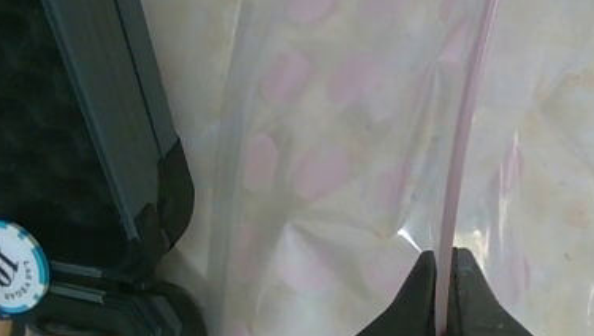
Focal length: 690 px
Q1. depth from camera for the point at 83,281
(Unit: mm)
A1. 308 mm.

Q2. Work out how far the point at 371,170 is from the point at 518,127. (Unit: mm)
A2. 71 mm.

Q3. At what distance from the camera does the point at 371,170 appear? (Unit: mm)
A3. 318 mm.

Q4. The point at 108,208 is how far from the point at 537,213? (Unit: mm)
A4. 182 mm.

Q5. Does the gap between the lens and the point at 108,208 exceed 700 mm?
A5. No.

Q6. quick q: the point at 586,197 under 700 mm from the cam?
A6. Yes.

